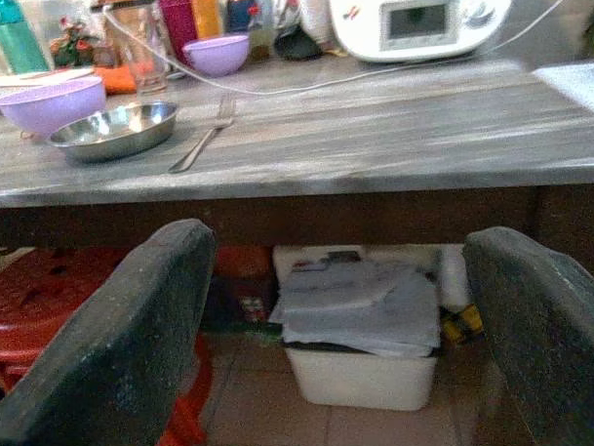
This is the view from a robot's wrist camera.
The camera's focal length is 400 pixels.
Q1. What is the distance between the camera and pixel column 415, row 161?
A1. Approximately 0.330 meters.

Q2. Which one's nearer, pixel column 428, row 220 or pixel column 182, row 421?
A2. Pixel column 428, row 220.

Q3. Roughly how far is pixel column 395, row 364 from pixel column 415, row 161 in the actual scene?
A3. Approximately 0.588 meters.

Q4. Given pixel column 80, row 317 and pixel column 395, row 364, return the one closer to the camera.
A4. Pixel column 80, row 317.

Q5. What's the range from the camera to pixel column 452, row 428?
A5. Approximately 0.841 meters.

